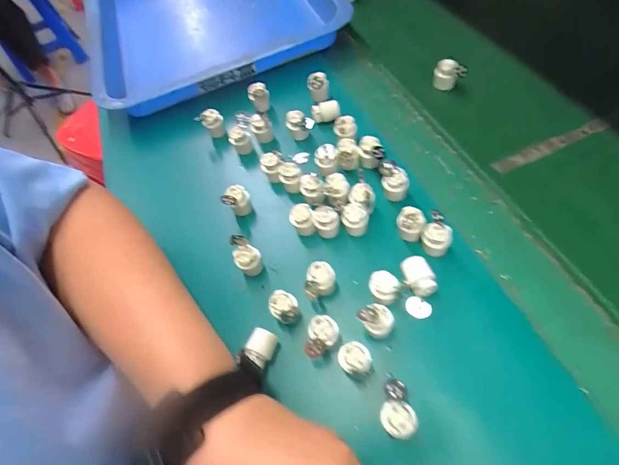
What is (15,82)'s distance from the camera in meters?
1.54

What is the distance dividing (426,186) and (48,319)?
318mm

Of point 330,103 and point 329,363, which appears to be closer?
point 329,363

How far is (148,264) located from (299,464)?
178 millimetres

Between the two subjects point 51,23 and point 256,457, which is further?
point 51,23

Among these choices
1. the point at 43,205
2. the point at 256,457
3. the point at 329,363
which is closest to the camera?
the point at 256,457

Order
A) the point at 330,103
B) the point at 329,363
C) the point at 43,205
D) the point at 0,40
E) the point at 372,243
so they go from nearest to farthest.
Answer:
the point at 43,205, the point at 329,363, the point at 372,243, the point at 330,103, the point at 0,40

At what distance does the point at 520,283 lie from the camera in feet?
0.94

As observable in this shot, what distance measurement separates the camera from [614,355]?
0.25 m

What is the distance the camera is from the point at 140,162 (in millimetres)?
494

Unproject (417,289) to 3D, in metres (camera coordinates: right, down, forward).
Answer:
(0.083, 0.044, 0.280)

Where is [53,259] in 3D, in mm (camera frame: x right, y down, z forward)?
(-177, 19, 253)

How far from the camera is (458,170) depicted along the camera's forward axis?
35.1 centimetres

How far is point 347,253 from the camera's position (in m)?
0.33

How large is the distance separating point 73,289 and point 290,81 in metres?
0.37

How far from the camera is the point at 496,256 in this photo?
0.30 metres

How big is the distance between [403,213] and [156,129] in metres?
0.34

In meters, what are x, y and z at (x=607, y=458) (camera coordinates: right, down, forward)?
(0.190, 0.144, 0.233)

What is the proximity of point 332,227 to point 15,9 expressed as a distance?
2242 millimetres

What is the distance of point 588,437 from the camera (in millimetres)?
240

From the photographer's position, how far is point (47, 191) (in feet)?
0.85

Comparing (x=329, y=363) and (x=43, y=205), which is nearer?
(x=43, y=205)

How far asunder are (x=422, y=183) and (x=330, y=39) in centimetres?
25.6
